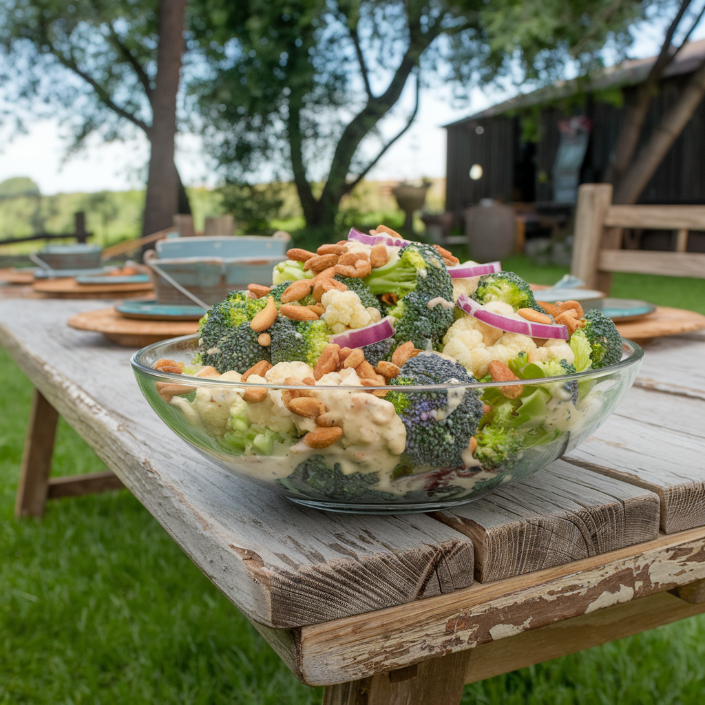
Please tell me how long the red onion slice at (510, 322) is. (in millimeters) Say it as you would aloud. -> seventy-four millimetres
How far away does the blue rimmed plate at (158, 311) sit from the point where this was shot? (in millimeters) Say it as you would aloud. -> one thousand three hundred twenty-seven millimetres
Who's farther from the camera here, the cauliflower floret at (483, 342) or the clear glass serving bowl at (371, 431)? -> the cauliflower floret
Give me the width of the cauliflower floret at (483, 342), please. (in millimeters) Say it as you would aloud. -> fifty-five millimetres
